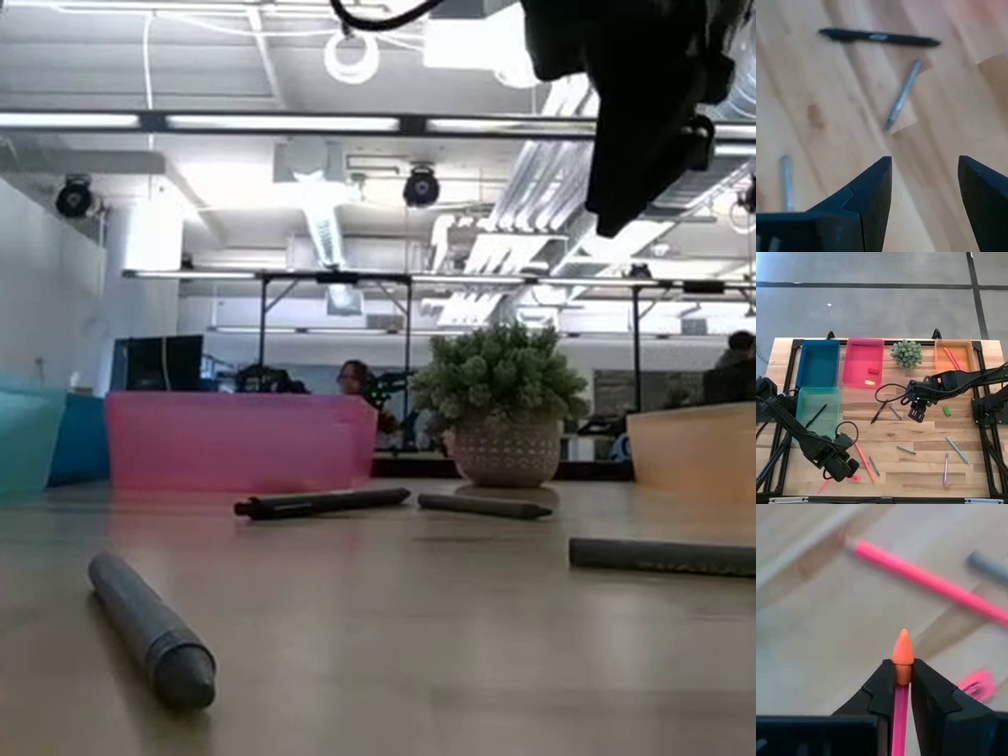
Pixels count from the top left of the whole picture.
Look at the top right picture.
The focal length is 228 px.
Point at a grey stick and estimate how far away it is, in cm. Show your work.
Location: (902, 96)
Edges: (887, 130), (919, 60)
Size in pixels = √((919 − 887)² + (130 − 60)²) = 77 px
Actual size ≈ 8.9 cm
Depth = focal length × actual size / size in pixels = 228 × 8.9 / 77 = 26.4 cm
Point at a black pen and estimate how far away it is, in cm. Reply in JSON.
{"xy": [879, 37], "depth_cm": 26.4}
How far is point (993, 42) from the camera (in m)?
0.26
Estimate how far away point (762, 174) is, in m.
0.27
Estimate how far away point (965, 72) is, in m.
0.26
